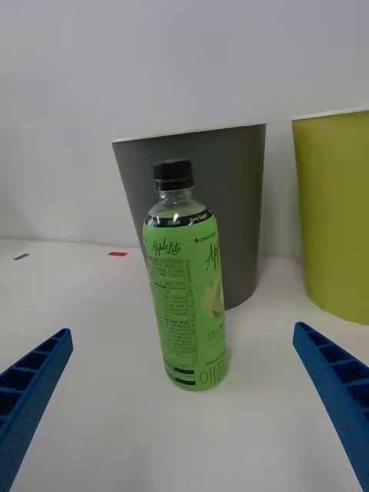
(1) Of the two objects the black cap at pixel (174, 173) and the green-labelled plastic bottle, which is shorter lengthwise in real life?
Solution: the black cap
(2) From the camera's viewpoint, does the gray bin at pixel (227, 171) sit closer or farther than the black cap at pixel (174, 173)?
Solution: farther
(3) quick depth q: does the gray bin at pixel (227, 171) need to go farther from the cam or closer to the cam to get to the green-labelled plastic bottle?
Solution: closer
